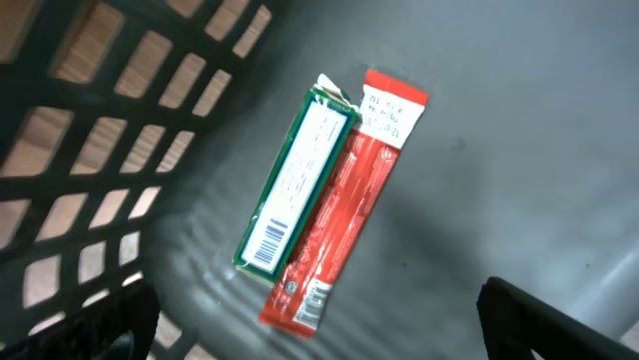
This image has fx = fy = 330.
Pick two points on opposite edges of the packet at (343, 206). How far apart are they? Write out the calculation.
Real size ≈ 15.5 cm
Opposite edges: (289, 331), (399, 81)
Size in the image = √((399 − 289)² + (331 − 81)²) = 273 px
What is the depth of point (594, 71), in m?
0.159
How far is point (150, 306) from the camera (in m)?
0.091
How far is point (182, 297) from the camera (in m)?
0.204
